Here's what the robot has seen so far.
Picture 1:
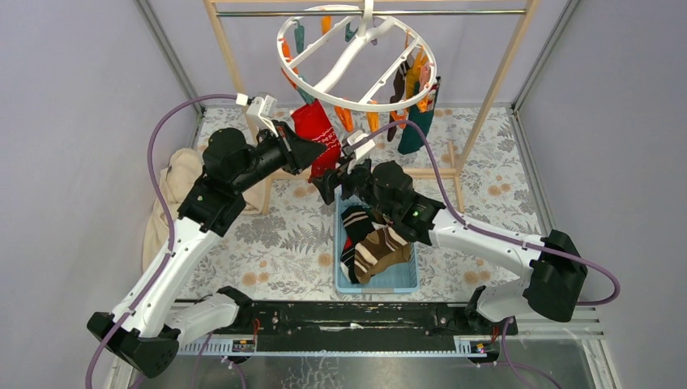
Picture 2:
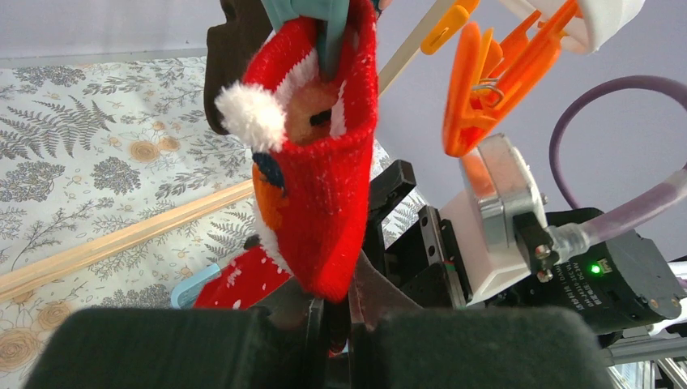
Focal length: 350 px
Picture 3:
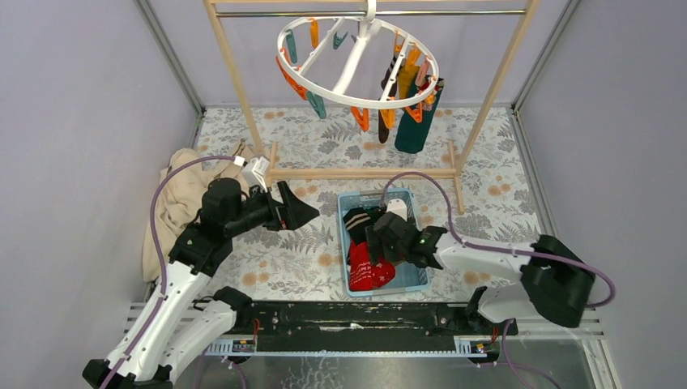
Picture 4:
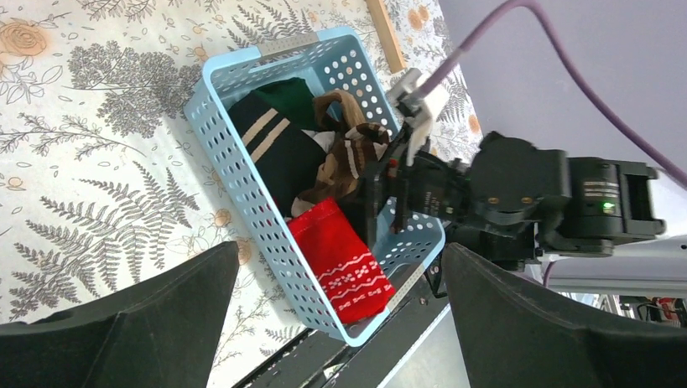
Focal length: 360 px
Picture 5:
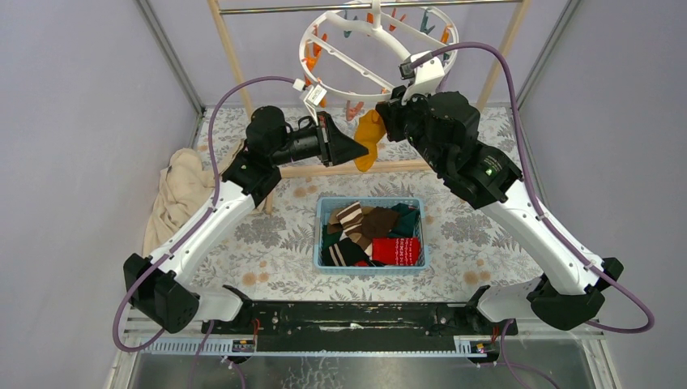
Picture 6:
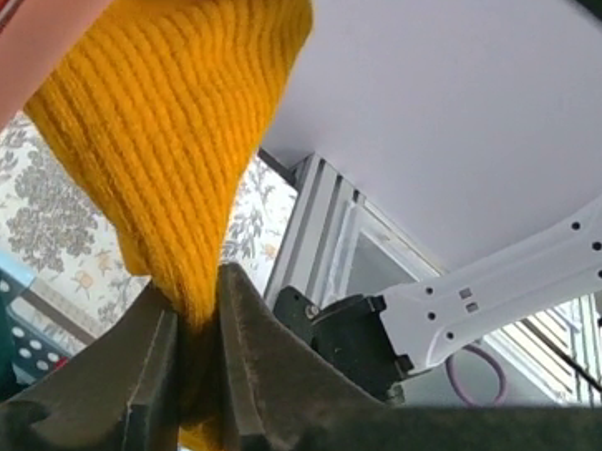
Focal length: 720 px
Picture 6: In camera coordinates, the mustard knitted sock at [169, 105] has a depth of 122 mm.
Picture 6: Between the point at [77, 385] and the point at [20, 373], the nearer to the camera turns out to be the point at [77, 385].
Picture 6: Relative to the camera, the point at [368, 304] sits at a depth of 557 mm.
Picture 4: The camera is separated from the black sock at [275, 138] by 360 mm.
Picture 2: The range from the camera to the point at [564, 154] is 680 mm.
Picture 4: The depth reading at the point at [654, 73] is 600 mm.
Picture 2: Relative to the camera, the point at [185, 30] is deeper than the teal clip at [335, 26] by 574 mm.
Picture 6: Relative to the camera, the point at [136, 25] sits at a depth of 120 mm.
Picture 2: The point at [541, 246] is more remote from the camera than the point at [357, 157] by 76 mm.
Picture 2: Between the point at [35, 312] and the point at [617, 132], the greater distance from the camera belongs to the point at [617, 132].
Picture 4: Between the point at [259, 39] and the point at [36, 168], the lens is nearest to the point at [36, 168].
